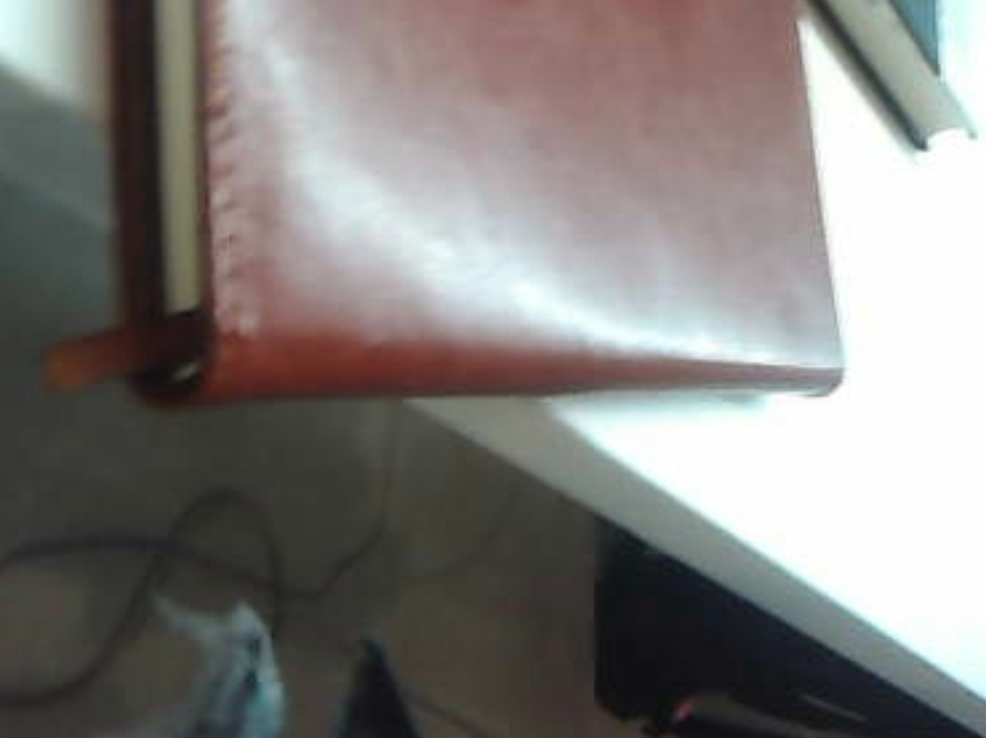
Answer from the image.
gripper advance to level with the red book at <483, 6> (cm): 13
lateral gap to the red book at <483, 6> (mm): right 18
